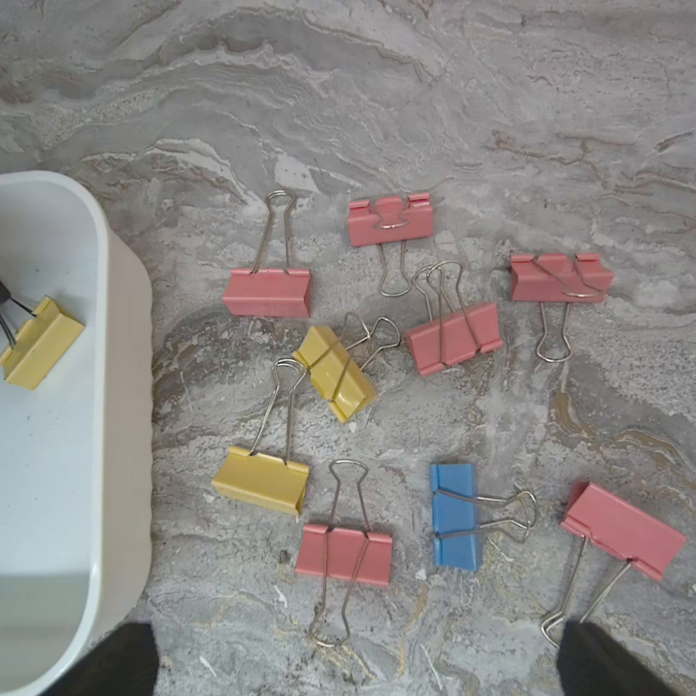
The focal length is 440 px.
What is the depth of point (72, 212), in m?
0.25
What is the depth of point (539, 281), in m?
0.25
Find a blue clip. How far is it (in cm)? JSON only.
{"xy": [459, 553], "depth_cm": 23.4}
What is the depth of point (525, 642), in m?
0.24
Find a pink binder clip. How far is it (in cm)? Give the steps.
Location: (274, 291)
Edges: (266, 197), (266, 316)
Size in pixels = 316 − 197 = 119 px
True size ≈ 7.9 cm
Distance from the camera = focal length × true size ÷ size in pixels = 440 × 7.9 ÷ 119 = 29.2 cm
